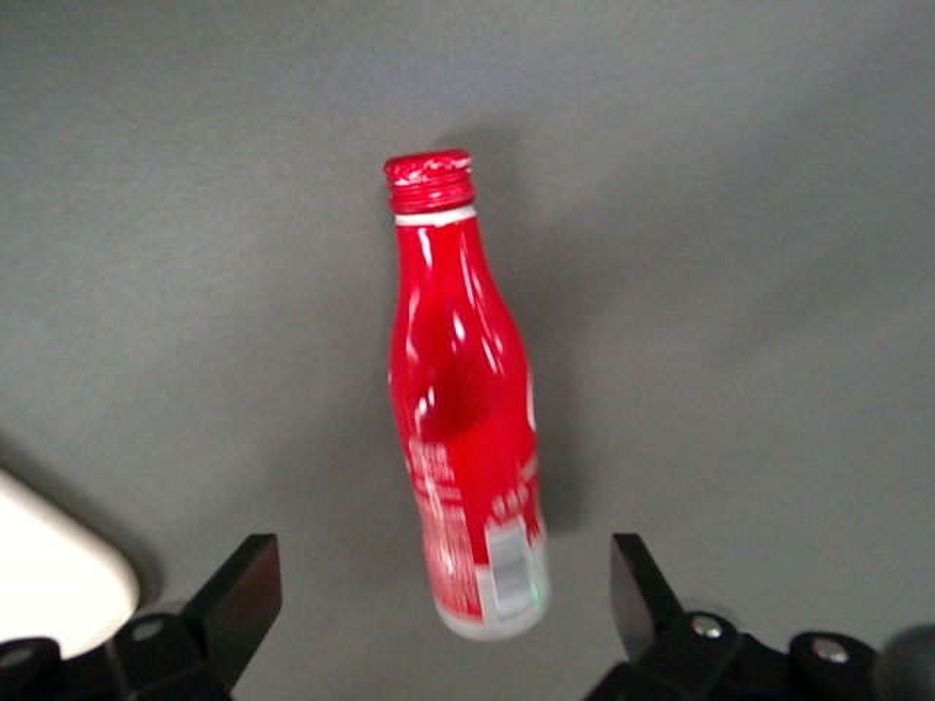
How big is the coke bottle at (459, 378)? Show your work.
True size ≈ 17.4 cm
Edge pixels: (422, 154), (502, 637)
Apparent size = √((502 - 422)² + (637 - 154)²) = 490 px
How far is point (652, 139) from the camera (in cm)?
19.9
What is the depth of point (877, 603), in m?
0.278
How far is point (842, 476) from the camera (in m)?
0.252
